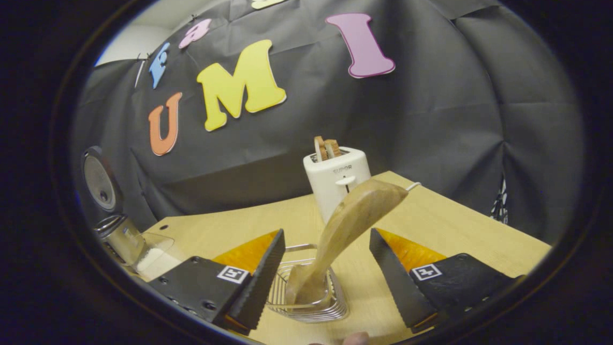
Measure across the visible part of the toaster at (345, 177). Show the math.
Actual span ≈ 12.4 cm
Edges: (312, 190), (369, 169)
Span in pixels = √((369 − 312)² + (190 − 169)²) = 61 px
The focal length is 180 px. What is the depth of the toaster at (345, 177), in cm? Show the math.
Depth = focal length × actual span / span in pixels = 180 × 12.4 / 61 = 36.6 cm
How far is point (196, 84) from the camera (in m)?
0.527
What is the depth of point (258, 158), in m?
0.562
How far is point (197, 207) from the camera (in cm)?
65.0
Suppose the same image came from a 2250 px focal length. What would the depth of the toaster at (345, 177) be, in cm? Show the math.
Depth = focal length × actual span / span in pixels = 2250 × 12.4 / 61 = 457.4 cm
